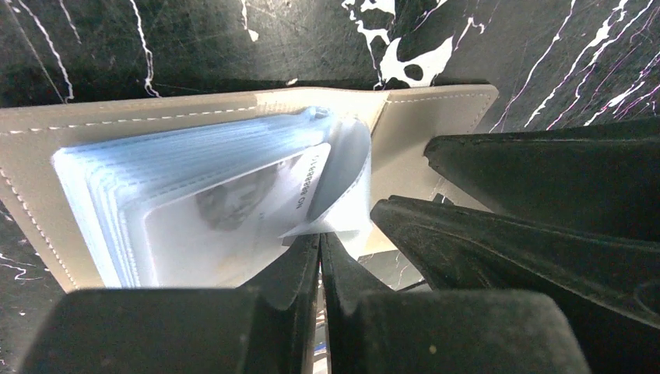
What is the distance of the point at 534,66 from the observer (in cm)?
13.7

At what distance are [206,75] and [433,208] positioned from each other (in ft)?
0.245

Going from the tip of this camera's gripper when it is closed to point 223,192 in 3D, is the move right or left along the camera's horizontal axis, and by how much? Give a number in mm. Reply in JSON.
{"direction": "left", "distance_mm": 24}

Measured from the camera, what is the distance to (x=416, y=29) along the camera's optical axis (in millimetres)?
98

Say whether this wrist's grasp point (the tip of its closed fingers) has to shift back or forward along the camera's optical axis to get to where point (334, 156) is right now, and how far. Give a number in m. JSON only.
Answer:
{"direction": "back", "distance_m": 0.038}

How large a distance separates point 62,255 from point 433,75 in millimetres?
135

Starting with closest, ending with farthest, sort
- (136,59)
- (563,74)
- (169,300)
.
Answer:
(169,300) → (136,59) → (563,74)

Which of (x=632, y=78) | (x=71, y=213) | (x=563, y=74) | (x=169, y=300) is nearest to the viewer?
(x=169, y=300)

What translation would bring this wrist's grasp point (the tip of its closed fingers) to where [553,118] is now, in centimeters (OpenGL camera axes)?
(12.6, 5.7, -3.0)

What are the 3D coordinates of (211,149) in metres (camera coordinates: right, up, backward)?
(-0.029, 0.011, -0.087)

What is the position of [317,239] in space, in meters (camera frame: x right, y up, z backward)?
(-0.002, -0.018, -0.122)

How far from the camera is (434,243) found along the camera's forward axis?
103 millimetres

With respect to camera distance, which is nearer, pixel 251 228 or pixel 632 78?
pixel 251 228

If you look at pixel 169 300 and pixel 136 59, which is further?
pixel 136 59

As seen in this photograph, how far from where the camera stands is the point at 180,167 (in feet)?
0.269

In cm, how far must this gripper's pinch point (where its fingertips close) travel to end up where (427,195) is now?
6.6

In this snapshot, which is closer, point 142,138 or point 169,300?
point 169,300

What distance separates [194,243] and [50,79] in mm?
49

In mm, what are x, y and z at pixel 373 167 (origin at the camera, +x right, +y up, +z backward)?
(20, 9, -138)

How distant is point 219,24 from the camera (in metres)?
0.075

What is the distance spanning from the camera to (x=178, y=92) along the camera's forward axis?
8.3 centimetres

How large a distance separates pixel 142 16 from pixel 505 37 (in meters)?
0.113

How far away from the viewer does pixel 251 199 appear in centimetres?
9.6

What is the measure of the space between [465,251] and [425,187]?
8.0cm

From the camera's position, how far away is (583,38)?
5.34 inches

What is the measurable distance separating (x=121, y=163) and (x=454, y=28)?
0.102m

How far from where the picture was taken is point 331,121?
0.104m
